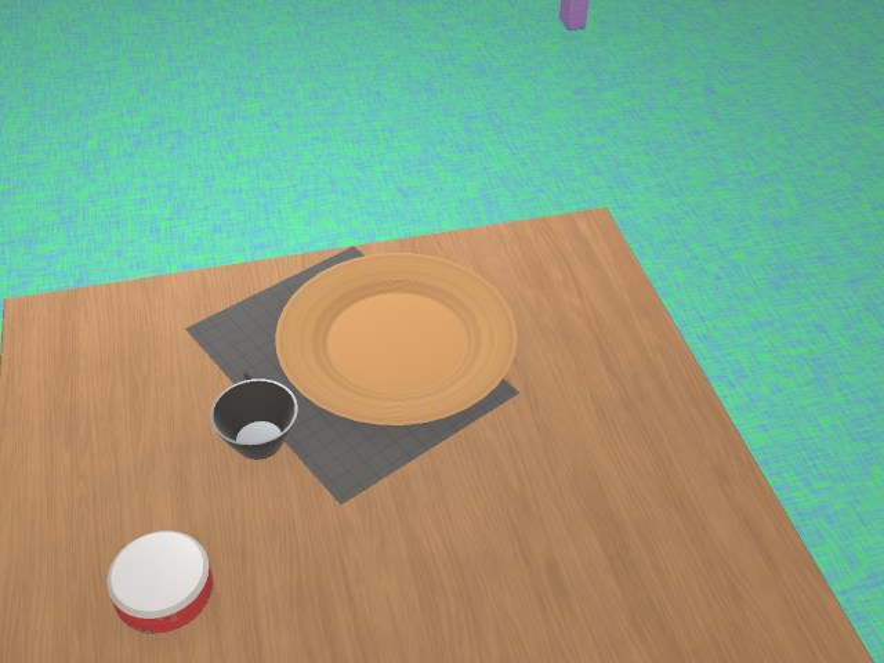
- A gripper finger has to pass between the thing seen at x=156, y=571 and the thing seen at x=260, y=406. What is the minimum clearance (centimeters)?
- 10 cm.
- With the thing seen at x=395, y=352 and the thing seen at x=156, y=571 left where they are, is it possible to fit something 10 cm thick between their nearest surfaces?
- Yes.
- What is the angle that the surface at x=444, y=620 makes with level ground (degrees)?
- 0°.
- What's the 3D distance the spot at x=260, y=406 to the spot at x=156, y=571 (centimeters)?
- 21 cm.
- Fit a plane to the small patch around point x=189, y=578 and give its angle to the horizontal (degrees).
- 0°.
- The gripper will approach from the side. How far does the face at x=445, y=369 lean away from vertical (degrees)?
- 88°.
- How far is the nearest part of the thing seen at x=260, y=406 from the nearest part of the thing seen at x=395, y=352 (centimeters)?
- 3 cm.
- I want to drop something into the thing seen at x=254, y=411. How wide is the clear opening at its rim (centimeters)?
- 8 cm.
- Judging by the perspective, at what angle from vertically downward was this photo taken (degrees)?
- 45°.
